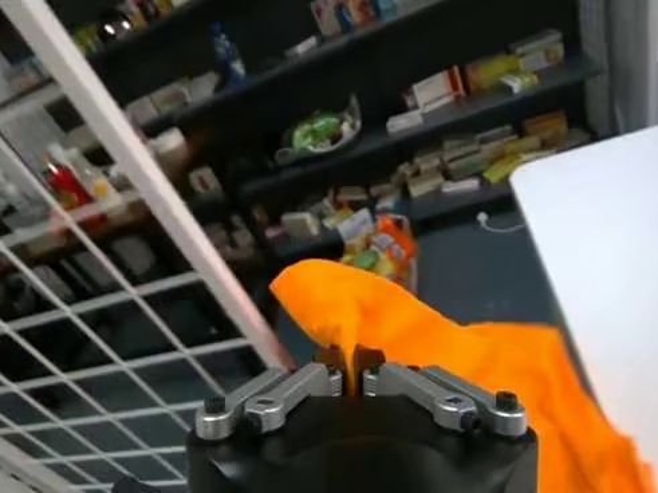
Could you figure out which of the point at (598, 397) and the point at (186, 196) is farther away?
the point at (186, 196)

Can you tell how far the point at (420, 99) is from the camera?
1.65 m

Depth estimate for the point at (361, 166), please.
1.98 m

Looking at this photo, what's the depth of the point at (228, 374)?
1.69 m

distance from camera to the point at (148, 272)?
2.27 m

